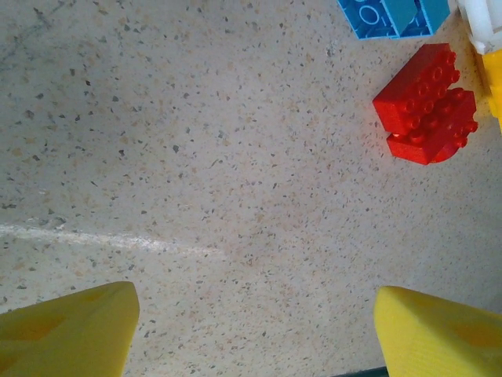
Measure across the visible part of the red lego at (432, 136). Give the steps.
Real size ~ 6.7 cm
Edge pixels: (405, 158), (474, 103)
Size in the image = sqrt((474 - 405)**2 + (158 - 103)**2) = 88 px
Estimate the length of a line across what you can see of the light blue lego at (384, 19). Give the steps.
Real size ~ 6.0 cm
Edge pixels: (347, 19), (445, 19)
Size in the image = 445 - 347 = 98 px
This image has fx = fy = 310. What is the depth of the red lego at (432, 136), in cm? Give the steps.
Distance = focal length * real size / size in the image = 310 * 6.7 / 88 = 23.6 cm
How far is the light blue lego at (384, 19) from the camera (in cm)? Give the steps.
Distance = focal length * real size / size in the image = 310 * 6.0 / 98 = 19.0 cm
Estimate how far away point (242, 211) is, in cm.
20.3
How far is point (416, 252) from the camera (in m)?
0.331
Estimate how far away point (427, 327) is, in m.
0.066
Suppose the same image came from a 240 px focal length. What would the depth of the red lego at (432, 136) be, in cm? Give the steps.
Distance = focal length * real size / size in the image = 240 * 6.7 / 88 = 18.3 cm
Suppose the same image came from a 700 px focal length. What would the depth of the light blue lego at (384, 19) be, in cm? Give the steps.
Distance = focal length * real size / size in the image = 700 * 6.0 / 98 = 42.9 cm
